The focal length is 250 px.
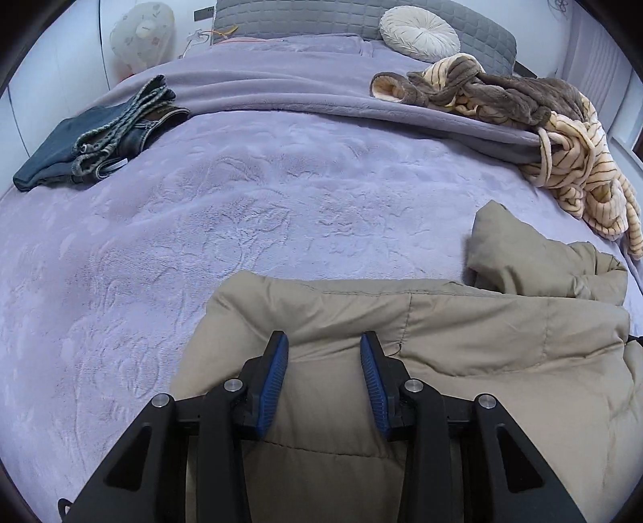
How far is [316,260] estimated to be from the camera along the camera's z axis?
15.5cm

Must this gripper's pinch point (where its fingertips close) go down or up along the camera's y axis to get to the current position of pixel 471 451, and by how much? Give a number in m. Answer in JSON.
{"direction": "down", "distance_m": 0.021}

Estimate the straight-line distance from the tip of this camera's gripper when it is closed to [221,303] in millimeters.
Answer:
61

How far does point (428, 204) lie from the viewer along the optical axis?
19.7 cm

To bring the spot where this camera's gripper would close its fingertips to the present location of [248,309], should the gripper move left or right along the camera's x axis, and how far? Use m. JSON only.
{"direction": "left", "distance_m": 0.040}

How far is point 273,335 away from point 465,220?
0.188 metres

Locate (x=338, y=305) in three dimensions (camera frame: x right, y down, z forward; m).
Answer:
(0.007, 0.016, 0.130)

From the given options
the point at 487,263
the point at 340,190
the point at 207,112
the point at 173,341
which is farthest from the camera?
the point at 207,112

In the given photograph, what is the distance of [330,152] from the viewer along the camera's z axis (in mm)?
226

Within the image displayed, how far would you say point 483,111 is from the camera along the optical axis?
245mm

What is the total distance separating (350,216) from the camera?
0.584ft

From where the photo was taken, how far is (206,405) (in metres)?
0.065

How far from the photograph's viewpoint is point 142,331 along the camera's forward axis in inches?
4.37

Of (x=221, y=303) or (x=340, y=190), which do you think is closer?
(x=221, y=303)

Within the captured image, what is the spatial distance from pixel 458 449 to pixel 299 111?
36.8cm

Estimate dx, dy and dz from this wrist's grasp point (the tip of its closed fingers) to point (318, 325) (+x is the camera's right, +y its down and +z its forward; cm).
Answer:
(-0.3, -0.9, -0.3)

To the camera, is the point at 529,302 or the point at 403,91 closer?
the point at 529,302

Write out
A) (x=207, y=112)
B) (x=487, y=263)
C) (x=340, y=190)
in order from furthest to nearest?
1. (x=207, y=112)
2. (x=340, y=190)
3. (x=487, y=263)

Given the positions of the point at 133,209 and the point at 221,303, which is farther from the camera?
the point at 133,209

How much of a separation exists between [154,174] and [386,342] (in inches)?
9.75

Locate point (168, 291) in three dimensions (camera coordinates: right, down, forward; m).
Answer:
(-0.093, 0.010, 0.128)

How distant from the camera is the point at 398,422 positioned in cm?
6.5

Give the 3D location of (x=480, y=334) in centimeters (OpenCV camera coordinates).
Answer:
(8.7, 3.3, 11.7)

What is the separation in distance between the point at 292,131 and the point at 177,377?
0.261 metres

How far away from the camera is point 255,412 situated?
70 millimetres

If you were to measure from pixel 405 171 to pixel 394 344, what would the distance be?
182mm

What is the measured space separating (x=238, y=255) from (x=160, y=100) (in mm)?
333
